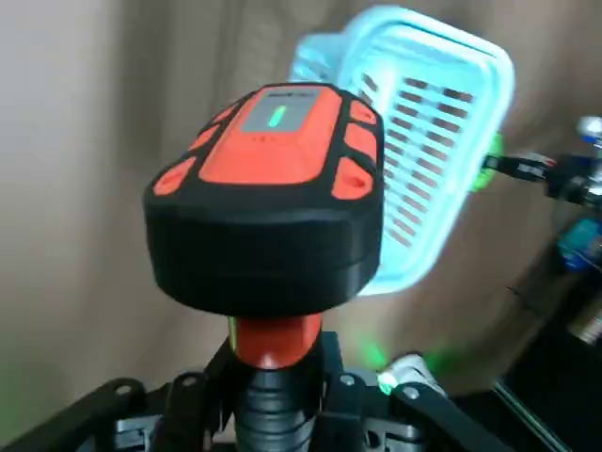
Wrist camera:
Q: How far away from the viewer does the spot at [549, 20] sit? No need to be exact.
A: 24 inches.
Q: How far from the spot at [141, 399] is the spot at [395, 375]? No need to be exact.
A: 39 inches.
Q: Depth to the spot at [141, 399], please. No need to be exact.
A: 4 inches.
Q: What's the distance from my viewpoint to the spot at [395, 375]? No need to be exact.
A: 39 inches.
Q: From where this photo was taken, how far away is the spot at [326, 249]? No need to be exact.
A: 3 inches.
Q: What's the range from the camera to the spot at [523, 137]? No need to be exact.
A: 29 inches.
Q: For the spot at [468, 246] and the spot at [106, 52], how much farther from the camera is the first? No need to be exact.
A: 19 inches.
